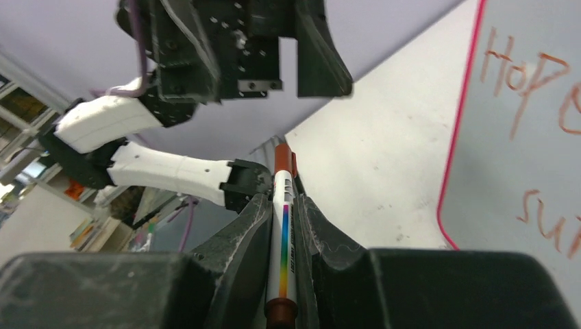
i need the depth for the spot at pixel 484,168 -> 27.0 cm
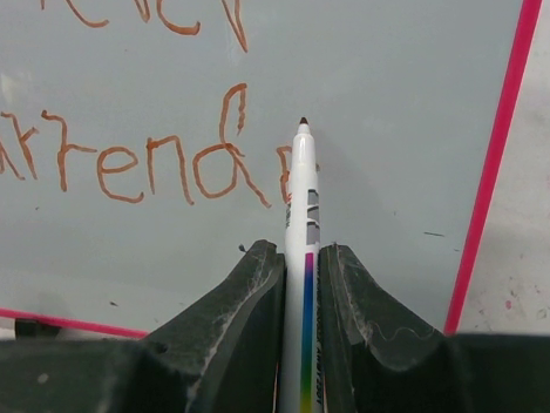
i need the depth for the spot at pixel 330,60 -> 19.6 cm
